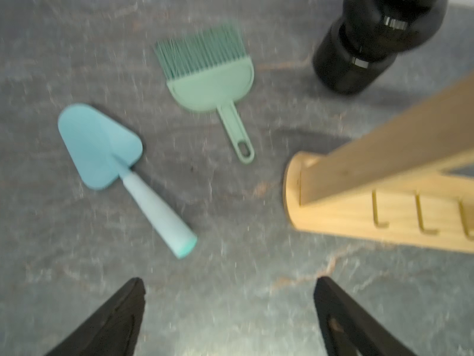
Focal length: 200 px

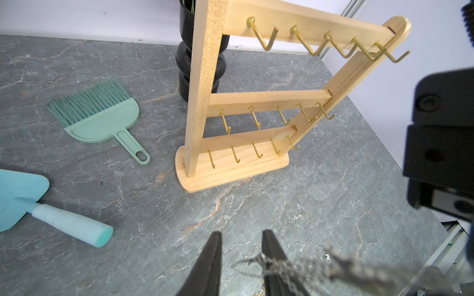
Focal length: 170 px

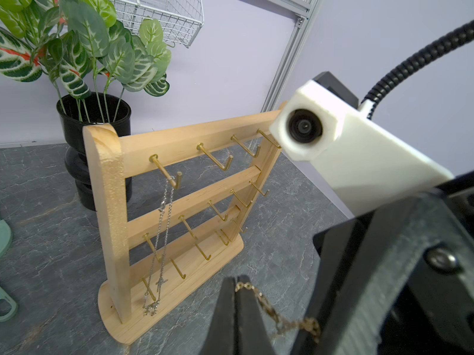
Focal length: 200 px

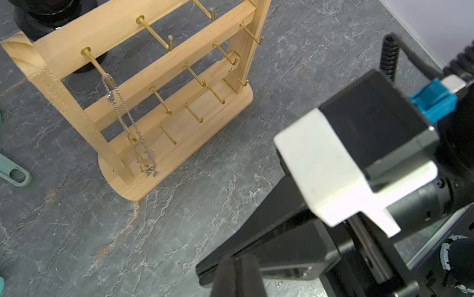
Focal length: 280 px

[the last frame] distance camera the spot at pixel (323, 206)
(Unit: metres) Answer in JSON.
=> {"estimate_m": 0.104}
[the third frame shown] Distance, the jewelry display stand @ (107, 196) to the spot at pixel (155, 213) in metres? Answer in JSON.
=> {"estimate_m": 0.075}
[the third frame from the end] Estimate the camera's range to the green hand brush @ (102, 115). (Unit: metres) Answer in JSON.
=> {"estimate_m": 0.316}
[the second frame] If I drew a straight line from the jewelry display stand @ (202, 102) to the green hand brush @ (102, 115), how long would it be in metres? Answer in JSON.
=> {"estimate_m": 0.275}
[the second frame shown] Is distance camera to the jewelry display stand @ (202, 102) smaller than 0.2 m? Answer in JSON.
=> {"estimate": true}
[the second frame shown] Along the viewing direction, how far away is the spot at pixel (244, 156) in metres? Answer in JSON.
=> {"estimate_m": 0.364}
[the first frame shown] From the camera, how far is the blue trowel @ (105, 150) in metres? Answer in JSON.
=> {"estimate_m": 0.222}
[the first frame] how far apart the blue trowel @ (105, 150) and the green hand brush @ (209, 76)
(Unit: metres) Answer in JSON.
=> {"estimate_m": 0.158}
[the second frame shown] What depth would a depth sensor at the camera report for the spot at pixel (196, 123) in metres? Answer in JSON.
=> {"estimate_m": 0.181}
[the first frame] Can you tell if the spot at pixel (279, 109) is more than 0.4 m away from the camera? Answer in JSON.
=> {"estimate": false}
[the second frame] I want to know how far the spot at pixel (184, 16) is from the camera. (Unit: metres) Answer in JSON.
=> {"estimate_m": 0.259}
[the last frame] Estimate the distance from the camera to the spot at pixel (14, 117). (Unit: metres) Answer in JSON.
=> {"estimate_m": 0.407}
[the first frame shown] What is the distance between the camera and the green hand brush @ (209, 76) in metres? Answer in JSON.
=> {"estimate_m": 0.266}
